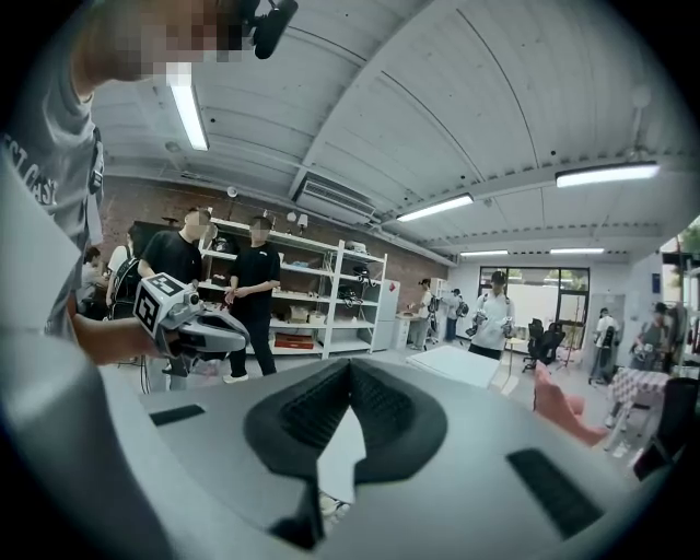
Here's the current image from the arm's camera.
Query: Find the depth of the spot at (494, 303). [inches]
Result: 59.4 in
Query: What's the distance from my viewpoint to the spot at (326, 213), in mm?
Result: 2934 mm
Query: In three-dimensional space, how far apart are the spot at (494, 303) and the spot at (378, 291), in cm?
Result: 192.7 cm
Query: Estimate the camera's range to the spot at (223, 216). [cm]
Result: 222.8 cm
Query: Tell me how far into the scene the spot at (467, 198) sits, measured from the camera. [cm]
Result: 158.9 cm
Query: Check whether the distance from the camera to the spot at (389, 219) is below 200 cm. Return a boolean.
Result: False
